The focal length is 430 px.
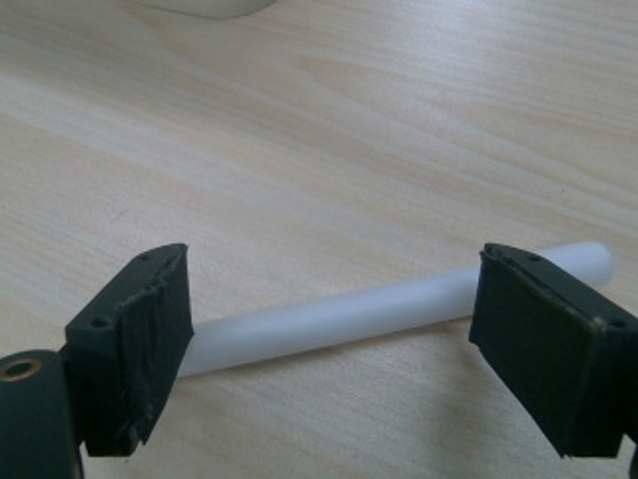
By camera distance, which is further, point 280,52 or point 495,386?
point 280,52

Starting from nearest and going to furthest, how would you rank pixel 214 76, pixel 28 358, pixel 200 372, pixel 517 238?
pixel 28 358, pixel 200 372, pixel 517 238, pixel 214 76

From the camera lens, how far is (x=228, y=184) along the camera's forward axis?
13.7cm

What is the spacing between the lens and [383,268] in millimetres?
124

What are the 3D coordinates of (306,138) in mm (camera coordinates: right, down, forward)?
(-5, -34, 146)

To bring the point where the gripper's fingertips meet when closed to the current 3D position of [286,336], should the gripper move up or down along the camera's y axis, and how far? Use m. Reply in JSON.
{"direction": "down", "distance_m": 0.018}

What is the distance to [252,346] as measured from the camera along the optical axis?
0.107 m

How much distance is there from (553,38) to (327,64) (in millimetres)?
86

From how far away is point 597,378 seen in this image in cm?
6.5

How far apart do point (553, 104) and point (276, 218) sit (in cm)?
10.4

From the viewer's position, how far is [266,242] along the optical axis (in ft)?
0.419

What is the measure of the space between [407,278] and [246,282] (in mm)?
45

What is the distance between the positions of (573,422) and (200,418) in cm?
8.0

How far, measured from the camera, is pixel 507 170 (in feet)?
0.460

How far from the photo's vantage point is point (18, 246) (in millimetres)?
127

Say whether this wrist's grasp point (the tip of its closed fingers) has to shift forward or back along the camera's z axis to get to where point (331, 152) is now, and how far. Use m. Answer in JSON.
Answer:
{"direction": "forward", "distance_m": 0.030}

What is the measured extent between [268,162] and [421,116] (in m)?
0.055

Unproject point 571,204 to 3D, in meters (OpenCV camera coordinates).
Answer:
(0.076, -0.011, 0.135)

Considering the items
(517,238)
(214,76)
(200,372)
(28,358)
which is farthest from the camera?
(214,76)

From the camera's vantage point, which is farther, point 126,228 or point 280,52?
point 280,52

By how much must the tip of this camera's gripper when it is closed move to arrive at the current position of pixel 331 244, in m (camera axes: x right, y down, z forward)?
(0.002, -0.005, 0.015)

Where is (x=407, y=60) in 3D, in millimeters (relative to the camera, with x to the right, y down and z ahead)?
(33, -66, 163)

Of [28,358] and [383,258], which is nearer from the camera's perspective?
[28,358]

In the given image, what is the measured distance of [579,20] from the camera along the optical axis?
0.567ft

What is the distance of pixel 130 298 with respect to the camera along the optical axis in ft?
0.221

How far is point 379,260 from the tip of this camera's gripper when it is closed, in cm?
2.0

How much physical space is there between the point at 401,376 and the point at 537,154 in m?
0.085
